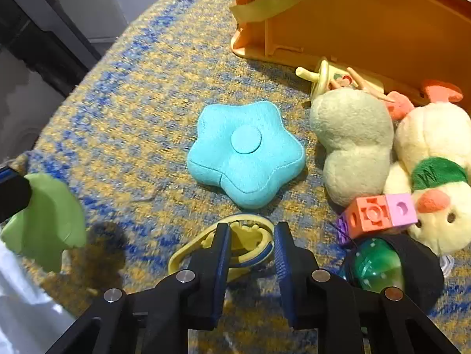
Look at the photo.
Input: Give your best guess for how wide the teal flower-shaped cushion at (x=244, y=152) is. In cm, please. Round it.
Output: 8 cm.
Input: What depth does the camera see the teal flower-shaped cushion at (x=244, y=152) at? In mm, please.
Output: 160 mm.
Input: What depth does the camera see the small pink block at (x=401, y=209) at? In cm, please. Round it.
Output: 13 cm.
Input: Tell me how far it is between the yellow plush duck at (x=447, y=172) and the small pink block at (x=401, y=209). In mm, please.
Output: 43 mm.
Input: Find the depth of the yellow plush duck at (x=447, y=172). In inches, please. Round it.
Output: 5 in.
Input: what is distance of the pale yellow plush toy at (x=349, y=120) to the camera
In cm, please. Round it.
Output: 14 cm.
